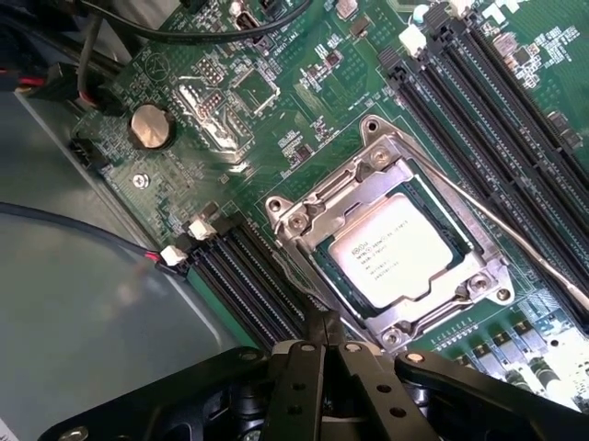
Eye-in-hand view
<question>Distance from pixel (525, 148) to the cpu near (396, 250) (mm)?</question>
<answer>approx. 64 mm</answer>
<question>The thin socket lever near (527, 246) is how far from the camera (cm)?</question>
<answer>approx. 14.8 cm</answer>
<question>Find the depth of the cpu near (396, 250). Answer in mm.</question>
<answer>approx. 155 mm</answer>
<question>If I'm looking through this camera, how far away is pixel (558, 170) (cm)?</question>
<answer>approx. 14.2 cm</answer>
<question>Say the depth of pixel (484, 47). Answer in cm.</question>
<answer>approx. 13.6 cm</answer>
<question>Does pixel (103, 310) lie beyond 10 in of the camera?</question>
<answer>nope</answer>
